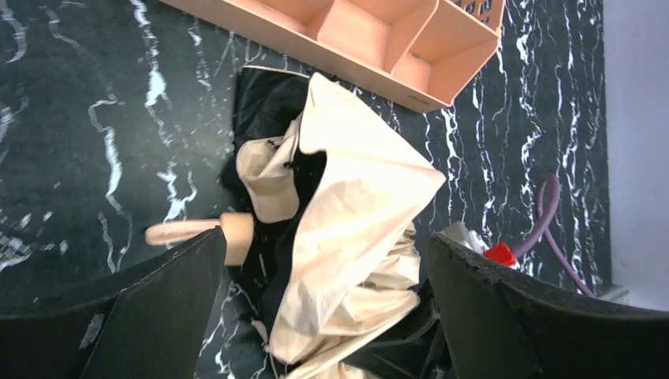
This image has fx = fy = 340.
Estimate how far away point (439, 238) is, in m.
0.13
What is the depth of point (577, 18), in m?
0.55
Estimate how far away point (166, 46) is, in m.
0.27
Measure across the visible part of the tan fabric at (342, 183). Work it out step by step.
True size ≈ 21.2 cm
Edges: (325, 79), (368, 341)
Apparent size = √((368 - 325)² + (341 - 79)²) = 266 px
